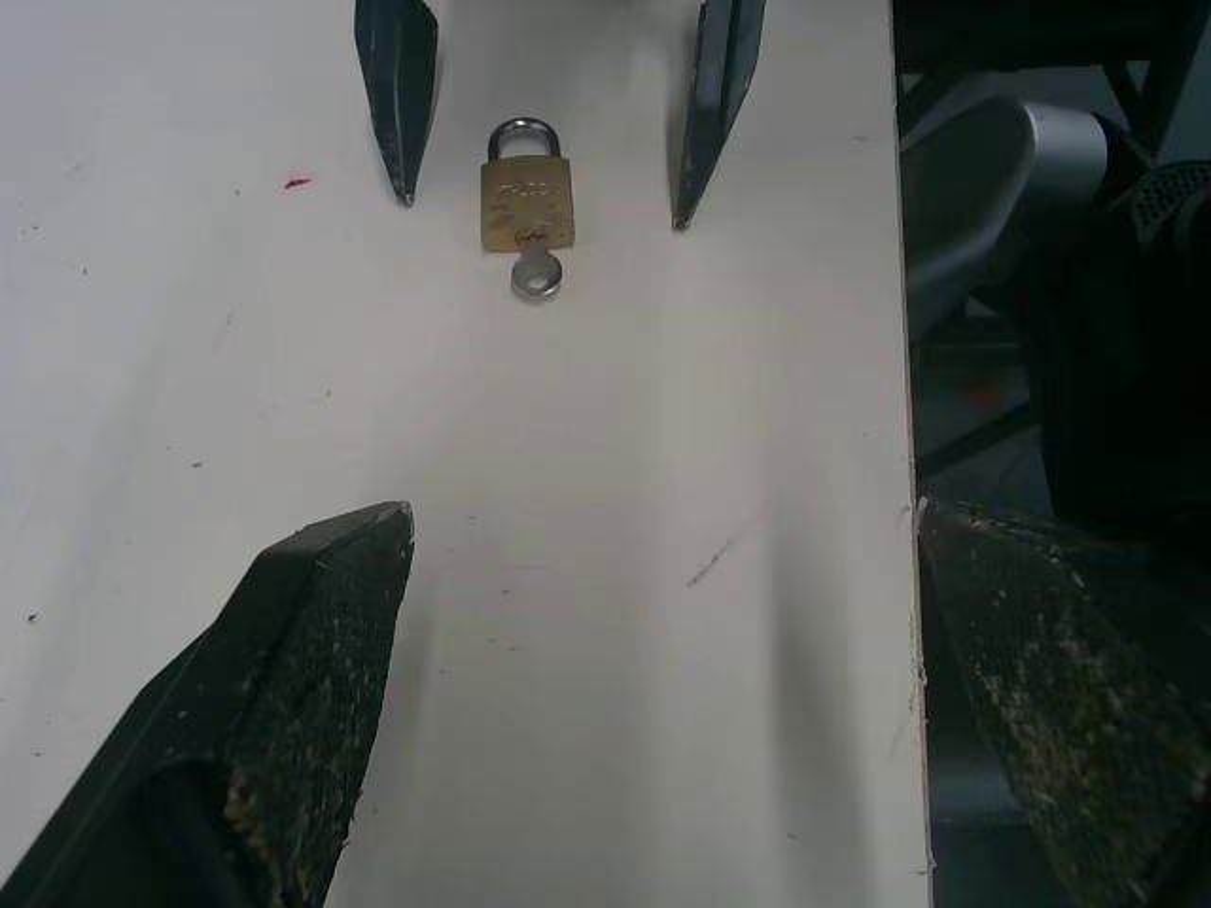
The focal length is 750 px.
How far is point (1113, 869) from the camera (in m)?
0.065
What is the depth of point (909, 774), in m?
0.141
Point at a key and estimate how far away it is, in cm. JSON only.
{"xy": [526, 218], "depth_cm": 18.4}
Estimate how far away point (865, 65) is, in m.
0.215
